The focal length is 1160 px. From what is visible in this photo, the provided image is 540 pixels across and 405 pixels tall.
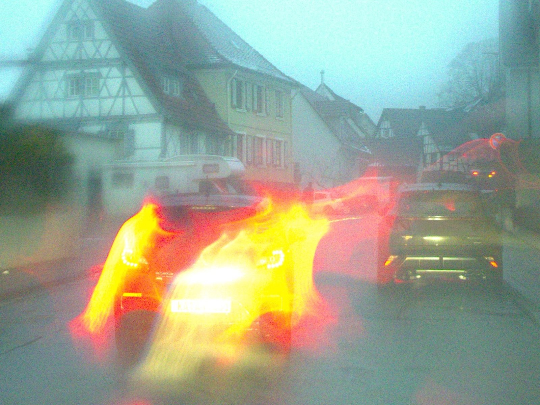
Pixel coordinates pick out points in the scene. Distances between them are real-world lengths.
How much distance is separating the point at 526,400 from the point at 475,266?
8.41 meters

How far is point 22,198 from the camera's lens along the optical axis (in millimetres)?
21589

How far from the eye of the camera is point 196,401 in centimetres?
946

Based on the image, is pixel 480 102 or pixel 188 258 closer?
pixel 188 258

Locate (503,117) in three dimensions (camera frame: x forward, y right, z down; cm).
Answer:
(4142, 836, -302)

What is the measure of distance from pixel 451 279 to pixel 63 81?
38035 mm

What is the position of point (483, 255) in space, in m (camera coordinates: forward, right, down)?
(16.70, 3.07, 0.77)

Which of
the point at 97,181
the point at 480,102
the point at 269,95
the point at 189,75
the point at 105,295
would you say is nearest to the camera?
the point at 105,295

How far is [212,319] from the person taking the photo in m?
9.56

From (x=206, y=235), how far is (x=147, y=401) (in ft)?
4.74

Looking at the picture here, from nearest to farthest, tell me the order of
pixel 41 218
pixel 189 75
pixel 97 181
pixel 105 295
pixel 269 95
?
1. pixel 105 295
2. pixel 41 218
3. pixel 97 181
4. pixel 189 75
5. pixel 269 95

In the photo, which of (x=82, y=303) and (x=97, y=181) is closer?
(x=82, y=303)

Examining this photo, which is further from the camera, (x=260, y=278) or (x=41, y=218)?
(x=41, y=218)

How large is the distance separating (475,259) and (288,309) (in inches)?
298

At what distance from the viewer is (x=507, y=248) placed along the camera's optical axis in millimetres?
16876

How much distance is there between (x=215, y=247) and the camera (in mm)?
9661

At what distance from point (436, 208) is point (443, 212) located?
128 millimetres

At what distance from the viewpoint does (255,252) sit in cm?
968

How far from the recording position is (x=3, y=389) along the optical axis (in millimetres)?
8755

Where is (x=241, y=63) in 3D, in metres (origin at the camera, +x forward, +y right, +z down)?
(57.52, -1.44, -6.85)

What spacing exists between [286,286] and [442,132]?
108 feet

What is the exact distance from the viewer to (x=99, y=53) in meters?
51.7

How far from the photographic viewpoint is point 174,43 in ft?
188
